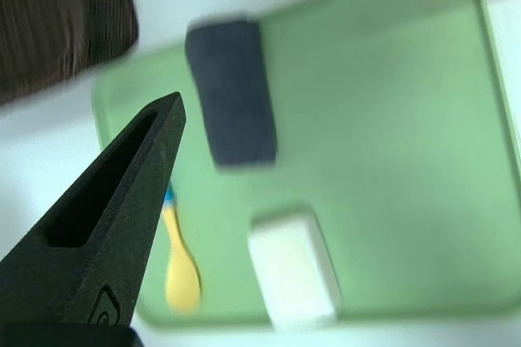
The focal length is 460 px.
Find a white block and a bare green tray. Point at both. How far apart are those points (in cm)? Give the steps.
White block: at (286, 244), depth ≈ 37.0 cm
Bare green tray: at (399, 163), depth ≈ 36.0 cm
Difference in the image plane ≈ 11.1 cm
Depth difference = 37.0 - 36.0 = 1.0 cm
Distance = √(difference in the image plane² + depth difference²) = √(11.1² + 1.0²) = 11.1 cm
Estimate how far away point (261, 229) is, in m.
0.38
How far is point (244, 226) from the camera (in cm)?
41.7
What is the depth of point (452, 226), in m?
0.35
